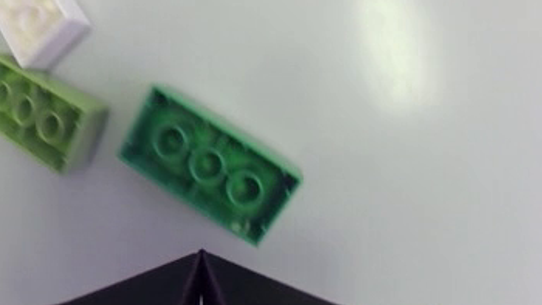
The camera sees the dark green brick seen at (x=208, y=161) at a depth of thirteen centimetres.
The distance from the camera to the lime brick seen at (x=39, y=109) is twelve centimetres.
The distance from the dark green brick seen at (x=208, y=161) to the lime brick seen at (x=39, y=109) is eight centimetres.
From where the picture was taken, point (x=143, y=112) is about twelve centimetres away.
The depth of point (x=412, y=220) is fifteen centimetres.
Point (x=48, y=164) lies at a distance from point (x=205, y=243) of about eight centimetres.
